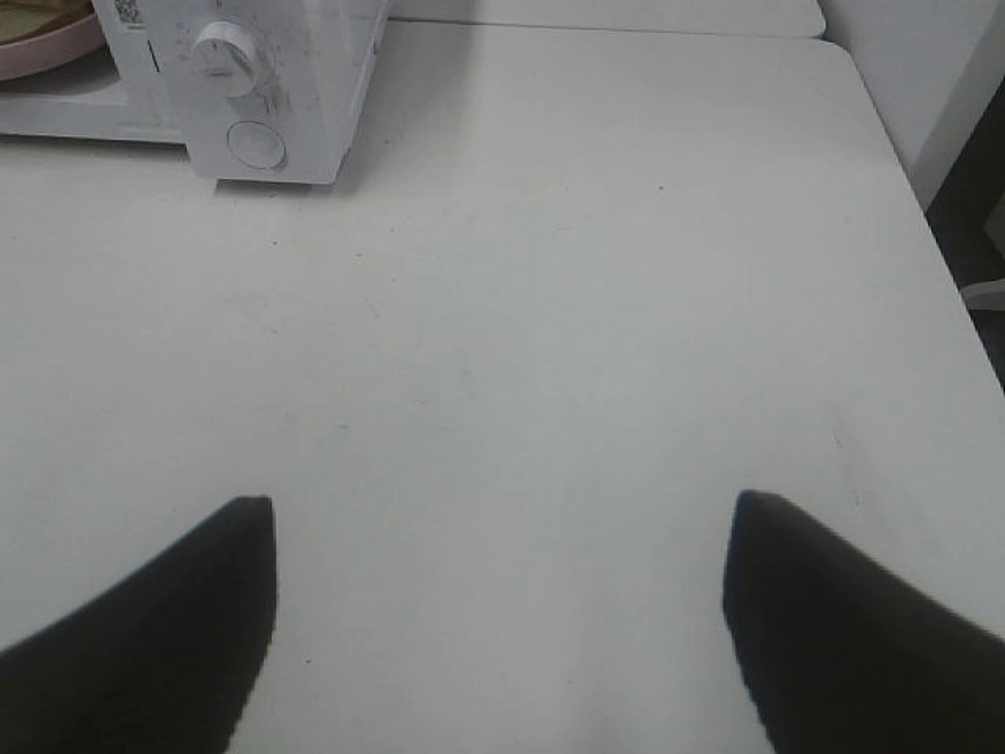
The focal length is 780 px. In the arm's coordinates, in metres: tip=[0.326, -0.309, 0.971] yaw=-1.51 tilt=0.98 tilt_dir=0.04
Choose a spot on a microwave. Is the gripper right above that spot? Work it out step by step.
Microwave: at (256, 85)
Where the gripper would land: below the image
Error right in the image ≈ -0.129 m
Error up in the image ≈ 0.342 m
Image right, in the arm's axes = (cos(yaw), sin(yaw)) = (cos(-1.51), sin(-1.51)) = (0.061, -0.998)
Image up, in the arm's axes = (-sin(yaw), cos(yaw)) = (0.998, 0.061)
Move = error right × image right + error up × image up = -0.129 × (0.061, -0.998) + 0.342 × (0.998, 0.061) = (0.333, 0.150) m
New position = tip + move = (0.326, -0.309) + (0.333, 0.150) = (0.659, -0.159) m
Length of the move = √(0.333² + 0.150²) = 0.365 m
Lined up (within 0.02 m)? 0.365 ≥ 0.02, so no
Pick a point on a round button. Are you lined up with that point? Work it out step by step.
Round button: at (256, 145)
Where the gripper would land: below the image
Error right in the image ≈ -0.141 m
Error up in the image ≈ 0.348 m
Image right, in the arm's axes = (cos(yaw), sin(yaw)) = (cos(-1.51), sin(-1.51)) = (0.061, -0.998)
Image up, in the arm's axes = (-sin(yaw), cos(yaw)) = (0.998, 0.061)
Move = error right × image right + error up × image up = -0.141 × (0.061, -0.998) + 0.348 × (0.998, 0.061) = (0.339, 0.162) m
New position = tip + move = (0.326, -0.309) + (0.339, 0.162) = (0.665, -0.147) m
Length of the move = √(0.339² + 0.162²) = 0.376 m
Lined up (within 0.02 m)? 0.376 ≥ 0.02, so no
